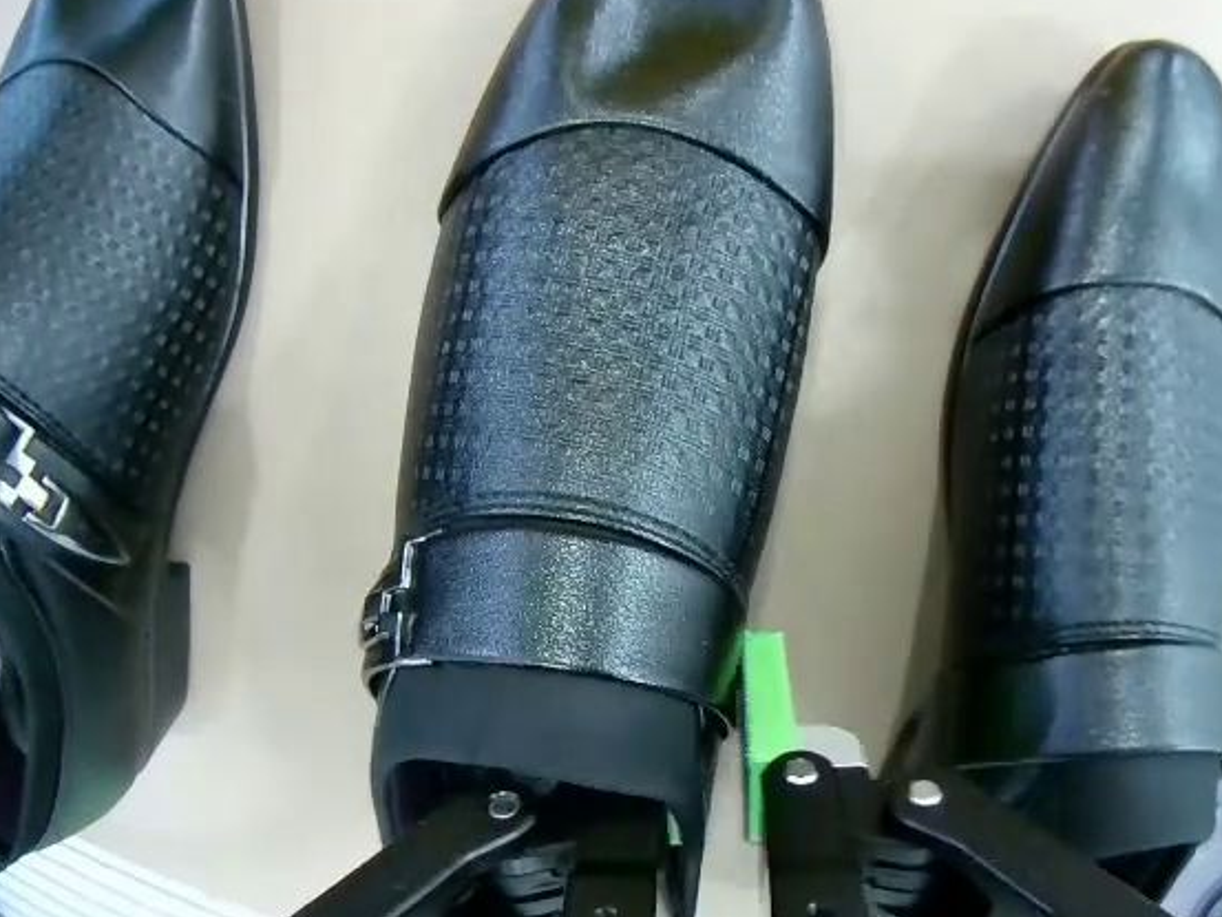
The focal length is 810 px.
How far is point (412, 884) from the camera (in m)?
0.081
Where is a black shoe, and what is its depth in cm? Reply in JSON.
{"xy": [635, 213], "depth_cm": 14.5}
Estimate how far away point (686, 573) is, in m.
0.135
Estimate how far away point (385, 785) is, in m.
0.113
